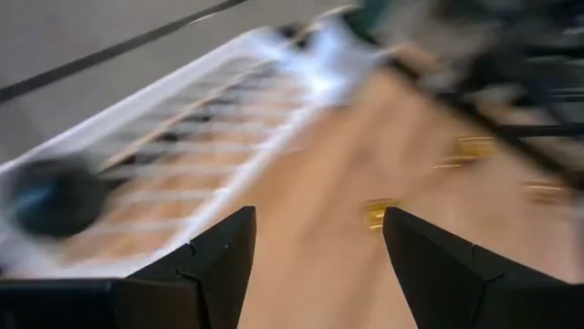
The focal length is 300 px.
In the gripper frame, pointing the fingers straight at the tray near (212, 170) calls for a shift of 135 millimetres left and 101 millimetres down.
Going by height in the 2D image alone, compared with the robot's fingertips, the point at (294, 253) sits lower.
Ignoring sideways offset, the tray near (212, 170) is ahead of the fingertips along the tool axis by 320 millimetres.
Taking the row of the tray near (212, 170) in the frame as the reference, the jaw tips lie below it.
